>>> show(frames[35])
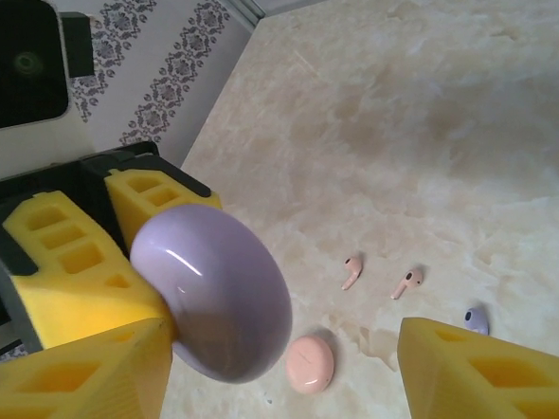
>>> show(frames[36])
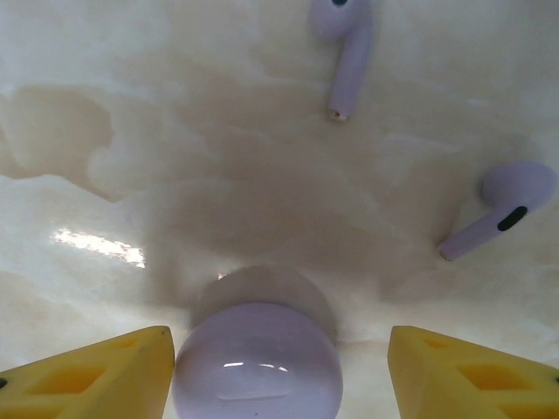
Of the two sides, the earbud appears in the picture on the right.
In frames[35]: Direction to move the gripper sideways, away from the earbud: left.
